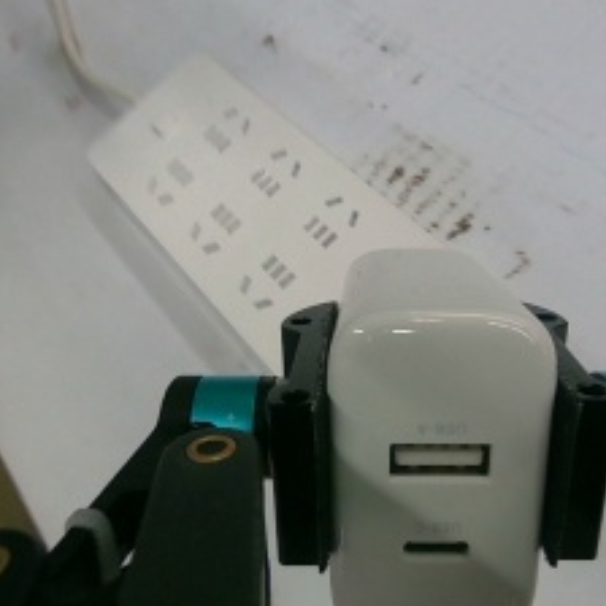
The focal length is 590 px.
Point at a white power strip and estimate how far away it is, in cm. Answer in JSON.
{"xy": [263, 215], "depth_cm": 26.9}
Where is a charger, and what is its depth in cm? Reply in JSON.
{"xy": [442, 353], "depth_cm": 7.4}
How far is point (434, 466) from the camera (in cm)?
7.9
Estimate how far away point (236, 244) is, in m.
0.266
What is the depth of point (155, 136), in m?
0.306
